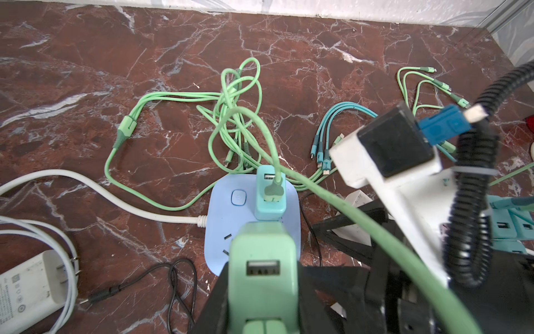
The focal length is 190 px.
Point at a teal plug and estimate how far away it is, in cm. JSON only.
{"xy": [271, 203], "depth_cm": 15.4}
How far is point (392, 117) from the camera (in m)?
0.095
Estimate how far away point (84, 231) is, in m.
0.194
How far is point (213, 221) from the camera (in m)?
0.185
